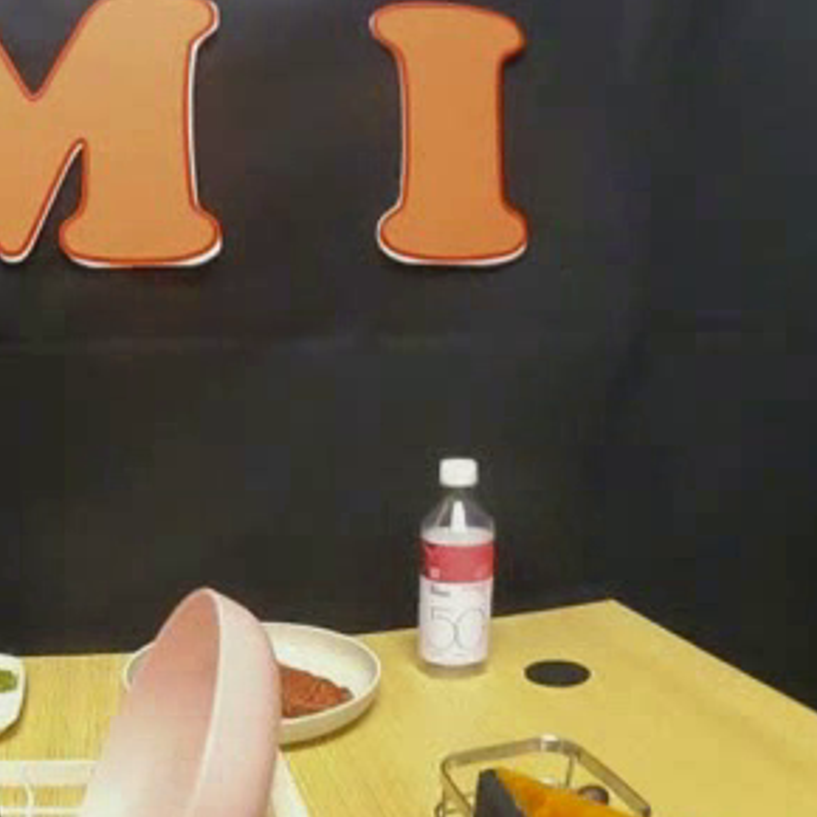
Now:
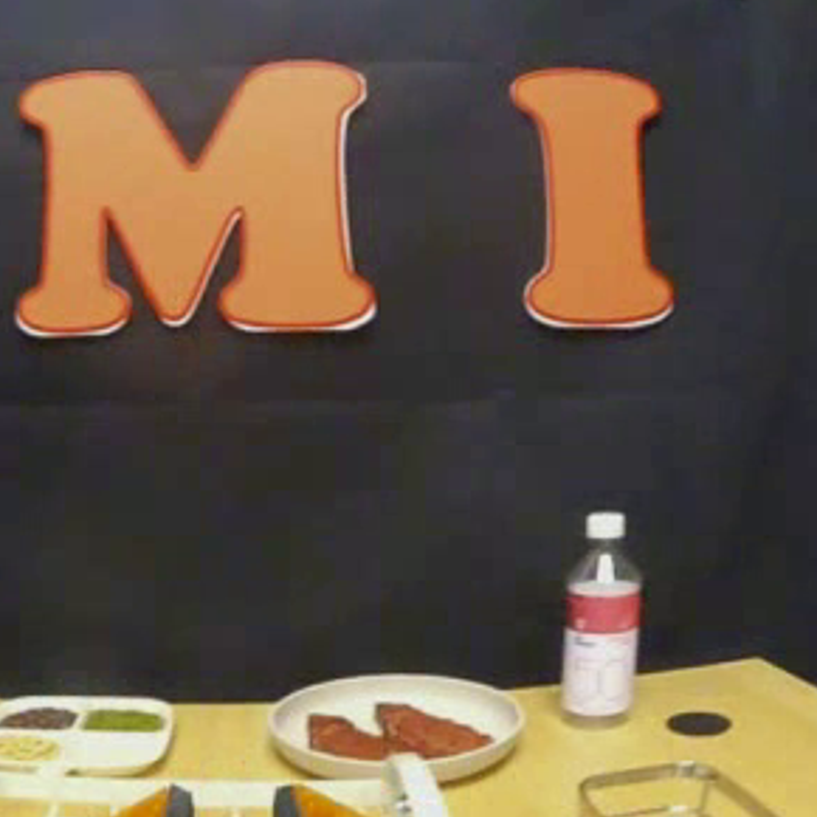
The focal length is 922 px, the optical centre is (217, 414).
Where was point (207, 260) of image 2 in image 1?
[46, 194]
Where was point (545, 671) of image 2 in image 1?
[399, 617]
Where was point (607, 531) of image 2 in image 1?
[460, 477]
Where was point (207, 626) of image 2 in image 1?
[54, 574]
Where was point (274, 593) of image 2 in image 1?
[119, 539]
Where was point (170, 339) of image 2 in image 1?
[8, 276]
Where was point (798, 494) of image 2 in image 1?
[653, 437]
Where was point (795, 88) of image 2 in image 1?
[666, 32]
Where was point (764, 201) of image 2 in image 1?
[628, 144]
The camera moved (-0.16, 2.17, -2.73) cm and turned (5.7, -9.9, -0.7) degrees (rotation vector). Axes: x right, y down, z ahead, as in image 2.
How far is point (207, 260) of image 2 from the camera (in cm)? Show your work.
Same point in image 1: (46, 194)
Lens distortion: too large to triangulate
Depth ≈ 83.5 cm
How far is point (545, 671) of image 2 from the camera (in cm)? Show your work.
Same point in image 1: (399, 617)
Lens distortion: too large to triangulate
Depth ≈ 79.5 cm
